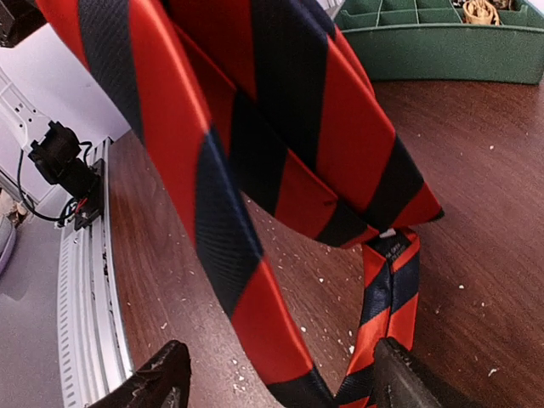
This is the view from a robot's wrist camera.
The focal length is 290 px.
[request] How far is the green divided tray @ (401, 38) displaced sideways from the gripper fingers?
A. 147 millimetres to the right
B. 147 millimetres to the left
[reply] A
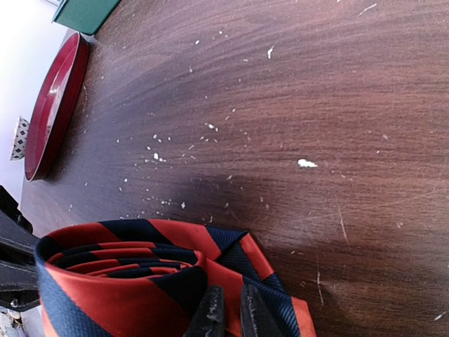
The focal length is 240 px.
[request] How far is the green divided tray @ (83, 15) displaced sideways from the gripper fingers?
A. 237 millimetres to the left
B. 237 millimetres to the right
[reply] A
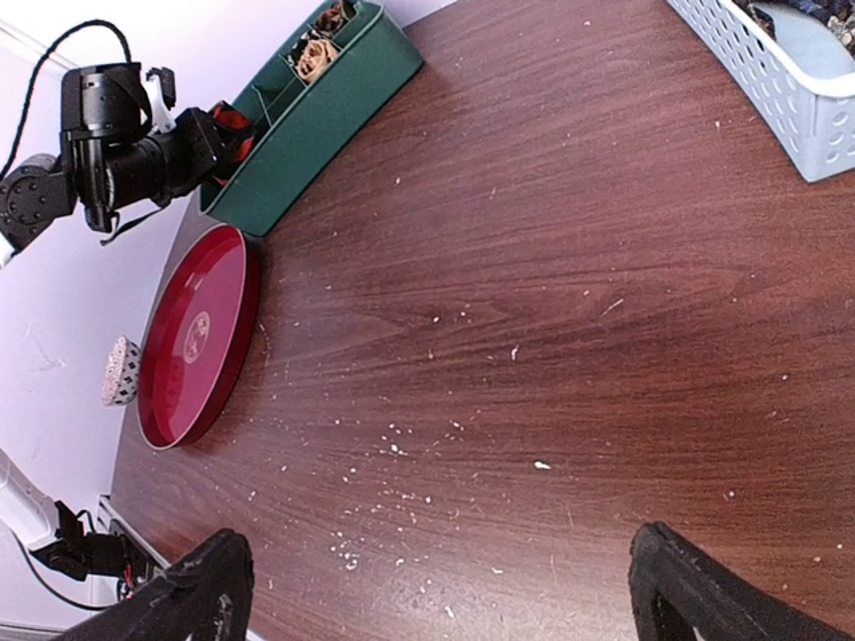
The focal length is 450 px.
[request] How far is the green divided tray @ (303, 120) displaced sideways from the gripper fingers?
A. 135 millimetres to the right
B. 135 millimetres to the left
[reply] B
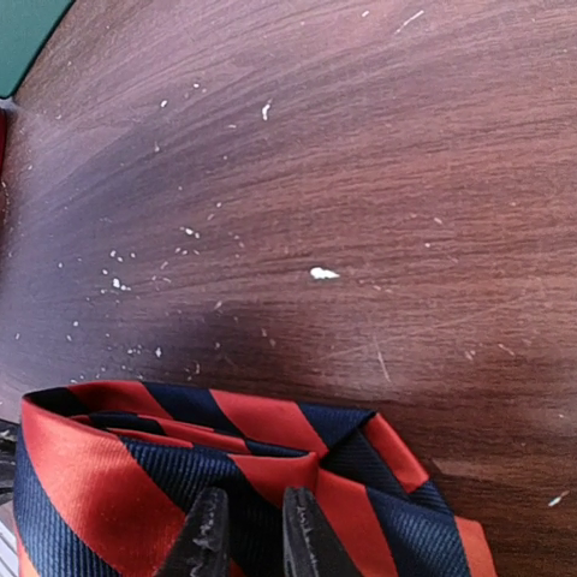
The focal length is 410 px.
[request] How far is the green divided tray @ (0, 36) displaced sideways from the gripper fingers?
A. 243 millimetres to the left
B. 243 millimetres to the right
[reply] A
